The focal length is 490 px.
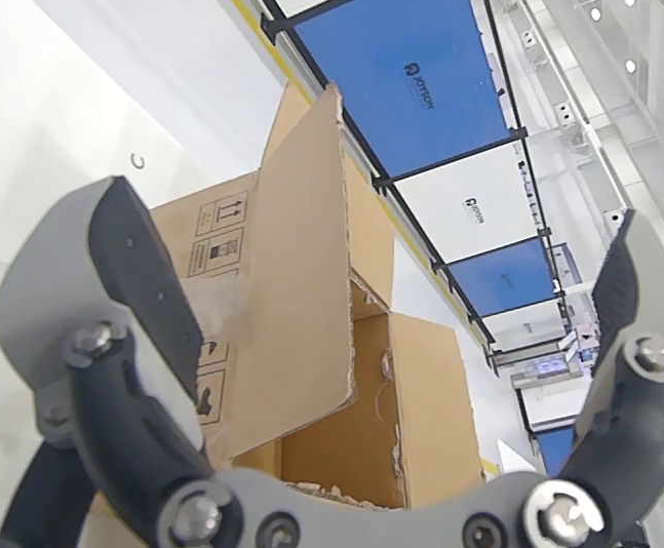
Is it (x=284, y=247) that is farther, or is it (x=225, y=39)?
(x=225, y=39)

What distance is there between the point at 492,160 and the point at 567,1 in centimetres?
529.1

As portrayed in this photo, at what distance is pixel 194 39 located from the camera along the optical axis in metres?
1.911

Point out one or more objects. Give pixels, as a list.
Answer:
- box [329, 308]

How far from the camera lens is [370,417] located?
59.1cm

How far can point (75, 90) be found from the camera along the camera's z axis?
0.472 m

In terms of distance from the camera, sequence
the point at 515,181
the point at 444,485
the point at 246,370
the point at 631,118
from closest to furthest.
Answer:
the point at 246,370, the point at 444,485, the point at 515,181, the point at 631,118

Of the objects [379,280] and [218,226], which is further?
[379,280]

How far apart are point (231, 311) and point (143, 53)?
1.567 m

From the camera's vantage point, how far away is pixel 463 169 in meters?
3.617

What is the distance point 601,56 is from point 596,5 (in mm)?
817

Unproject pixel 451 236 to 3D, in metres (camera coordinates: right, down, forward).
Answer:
(1.071, -0.329, 4.343)

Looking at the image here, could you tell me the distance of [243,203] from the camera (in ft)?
1.299

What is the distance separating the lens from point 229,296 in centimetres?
34.5

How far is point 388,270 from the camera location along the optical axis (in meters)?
0.661

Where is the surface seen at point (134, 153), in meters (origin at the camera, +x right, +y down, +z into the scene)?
(-0.213, -0.129, 0.531)

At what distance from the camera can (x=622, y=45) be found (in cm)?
645.0

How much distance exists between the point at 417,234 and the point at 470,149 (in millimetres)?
1085
